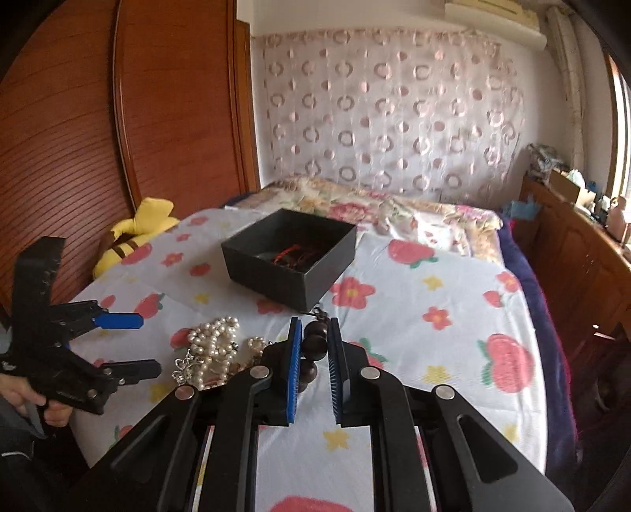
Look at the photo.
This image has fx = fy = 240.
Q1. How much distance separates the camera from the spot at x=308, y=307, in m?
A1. Close to 0.259 m.

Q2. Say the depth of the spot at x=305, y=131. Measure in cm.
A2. The depth is 192.8 cm.

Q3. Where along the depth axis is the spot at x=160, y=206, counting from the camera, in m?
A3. 0.645 m, roughly.

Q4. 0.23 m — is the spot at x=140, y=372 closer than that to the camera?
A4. Yes.

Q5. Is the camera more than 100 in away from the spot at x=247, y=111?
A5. No.

